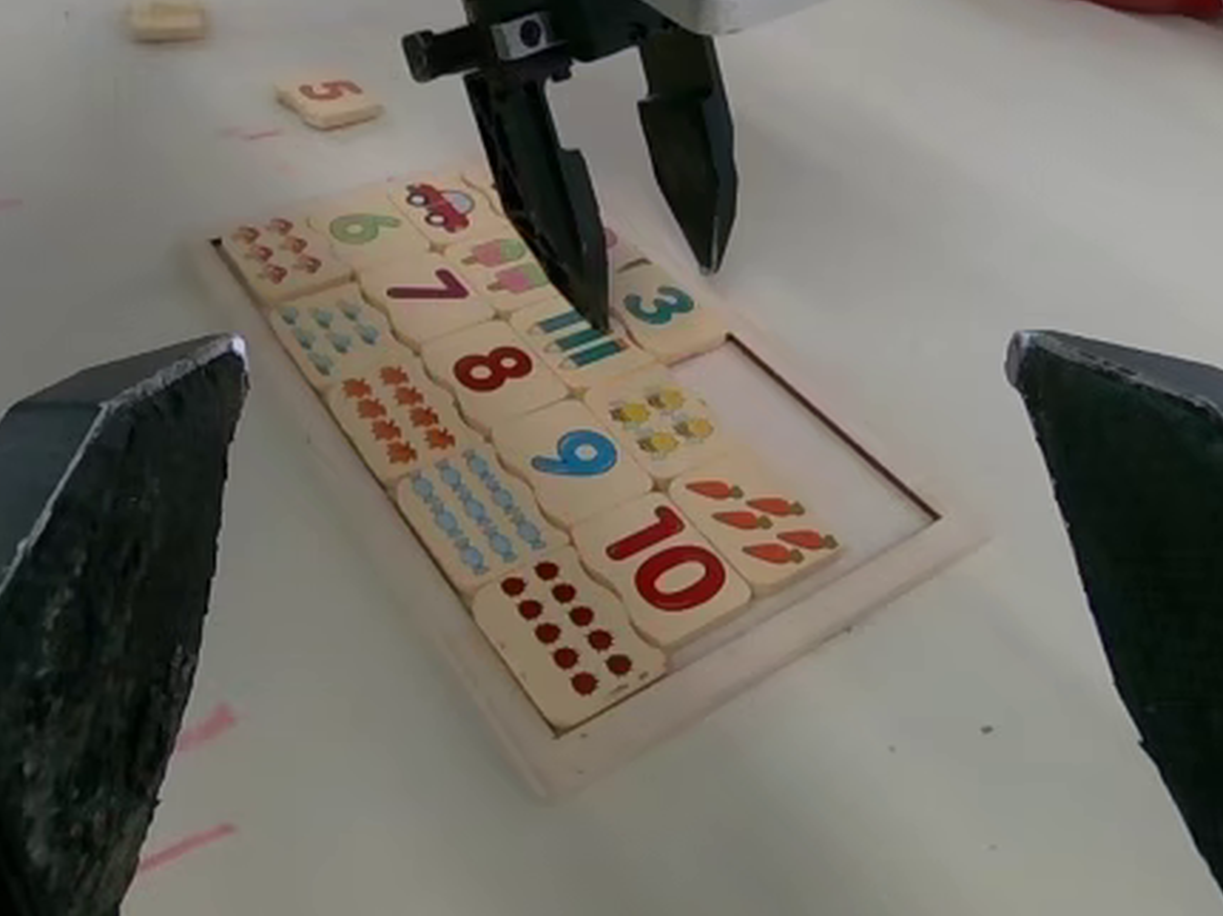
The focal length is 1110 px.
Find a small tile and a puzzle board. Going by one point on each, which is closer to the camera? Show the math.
Small tile: pixel (564, 635), depth ≈ 23.2 cm
Puzzle board: pixel (627, 519), depth ≈ 25.7 cm
Compare the depths: 23.2 < 25.7
Closer: small tile
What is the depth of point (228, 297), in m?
0.31
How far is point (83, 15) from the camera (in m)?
0.45
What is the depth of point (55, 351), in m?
0.29
